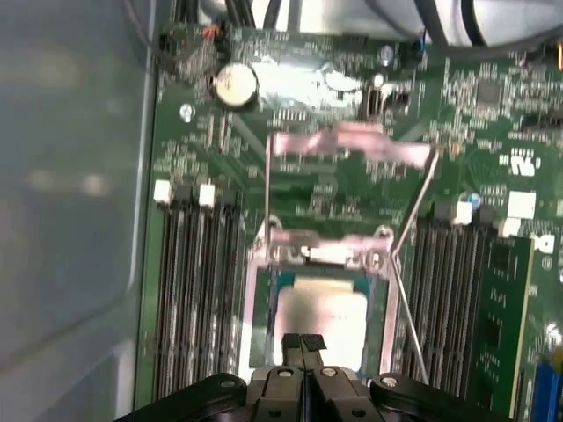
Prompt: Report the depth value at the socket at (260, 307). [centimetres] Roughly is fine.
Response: Close to 17 centimetres.

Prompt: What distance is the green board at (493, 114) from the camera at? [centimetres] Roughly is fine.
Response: I'd estimate 17 centimetres.

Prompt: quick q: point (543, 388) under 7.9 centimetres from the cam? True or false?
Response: false

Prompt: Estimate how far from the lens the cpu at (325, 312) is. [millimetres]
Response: It's about 168 millimetres away.

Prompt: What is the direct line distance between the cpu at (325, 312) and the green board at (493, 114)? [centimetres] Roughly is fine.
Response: Roughly 13 centimetres in a straight line.

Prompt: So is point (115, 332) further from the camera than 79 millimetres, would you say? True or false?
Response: true

